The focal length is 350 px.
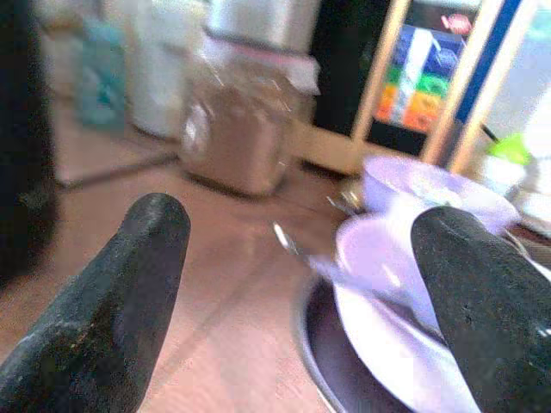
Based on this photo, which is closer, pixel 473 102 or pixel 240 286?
pixel 240 286

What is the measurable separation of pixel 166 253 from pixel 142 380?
2.7 cm

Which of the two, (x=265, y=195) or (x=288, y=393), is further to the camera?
(x=265, y=195)

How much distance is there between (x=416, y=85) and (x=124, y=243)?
1.302 feet

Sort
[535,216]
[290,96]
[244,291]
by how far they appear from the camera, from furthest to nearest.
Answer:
[535,216]
[290,96]
[244,291]

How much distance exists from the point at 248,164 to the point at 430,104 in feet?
0.73

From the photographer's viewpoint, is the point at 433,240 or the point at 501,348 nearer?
the point at 501,348

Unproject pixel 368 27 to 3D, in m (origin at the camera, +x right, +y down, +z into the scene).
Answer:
(0.102, -0.202, 0.390)

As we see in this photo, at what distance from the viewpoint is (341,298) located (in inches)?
6.35

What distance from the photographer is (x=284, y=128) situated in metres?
0.34

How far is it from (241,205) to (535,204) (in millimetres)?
469

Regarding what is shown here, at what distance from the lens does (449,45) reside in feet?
1.21

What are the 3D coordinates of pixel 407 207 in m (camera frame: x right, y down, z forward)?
(0.107, 0.002, 0.286)

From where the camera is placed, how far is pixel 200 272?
0.25 meters

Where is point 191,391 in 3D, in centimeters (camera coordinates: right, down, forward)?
(-4.2, 9.1, 16.9)

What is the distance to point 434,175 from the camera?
391 mm

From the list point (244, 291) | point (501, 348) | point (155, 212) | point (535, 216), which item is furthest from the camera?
point (535, 216)

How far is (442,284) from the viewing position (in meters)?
0.08

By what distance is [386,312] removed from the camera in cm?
14.8

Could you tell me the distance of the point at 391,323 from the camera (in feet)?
0.48

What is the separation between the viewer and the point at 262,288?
246mm

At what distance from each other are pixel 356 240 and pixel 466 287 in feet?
0.42

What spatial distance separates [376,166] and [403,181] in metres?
0.04
